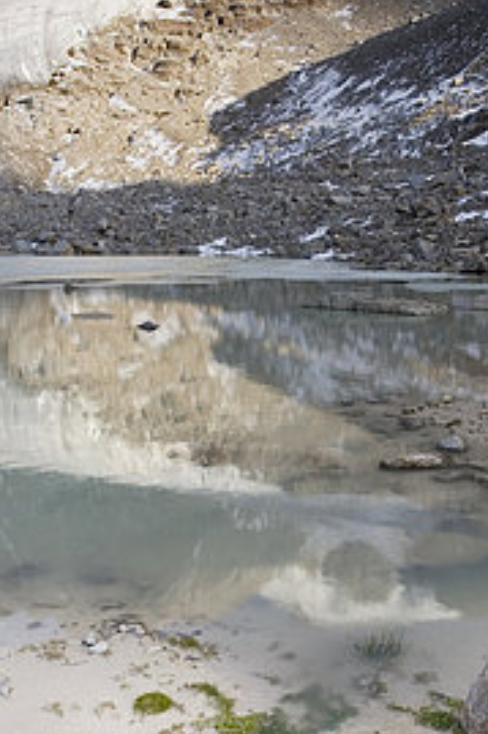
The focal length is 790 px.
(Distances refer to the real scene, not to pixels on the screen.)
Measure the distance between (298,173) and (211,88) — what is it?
27.6 m

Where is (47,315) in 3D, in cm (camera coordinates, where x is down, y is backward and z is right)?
(-116, -1823, -441)

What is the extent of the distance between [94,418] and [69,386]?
1.85 m

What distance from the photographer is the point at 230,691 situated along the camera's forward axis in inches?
153

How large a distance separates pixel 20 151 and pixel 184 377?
170 feet

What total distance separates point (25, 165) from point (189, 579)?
56.1 m

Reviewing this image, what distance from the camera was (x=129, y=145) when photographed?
59.6 meters

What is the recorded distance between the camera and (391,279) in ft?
81.8

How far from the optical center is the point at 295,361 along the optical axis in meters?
12.9

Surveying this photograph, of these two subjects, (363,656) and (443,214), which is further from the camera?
(443,214)

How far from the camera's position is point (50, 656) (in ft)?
13.8

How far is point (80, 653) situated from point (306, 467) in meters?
3.65

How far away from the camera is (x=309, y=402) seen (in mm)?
10158

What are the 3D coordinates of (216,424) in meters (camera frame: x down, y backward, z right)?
(0.66, -9.09, -0.30)

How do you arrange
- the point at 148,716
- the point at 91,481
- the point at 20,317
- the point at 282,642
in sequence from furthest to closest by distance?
1. the point at 20,317
2. the point at 91,481
3. the point at 282,642
4. the point at 148,716

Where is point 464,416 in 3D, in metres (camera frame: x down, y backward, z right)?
(0.58, -9.25, 2.61)

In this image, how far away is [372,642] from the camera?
435 cm

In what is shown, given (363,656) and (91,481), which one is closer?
(363,656)

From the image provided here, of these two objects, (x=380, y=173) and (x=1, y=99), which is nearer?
(x=380, y=173)

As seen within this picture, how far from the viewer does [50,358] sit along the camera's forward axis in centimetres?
1293

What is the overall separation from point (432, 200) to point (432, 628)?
97.9 feet

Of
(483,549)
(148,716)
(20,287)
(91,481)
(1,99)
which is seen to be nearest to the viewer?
(148,716)

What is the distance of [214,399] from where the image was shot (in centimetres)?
1029
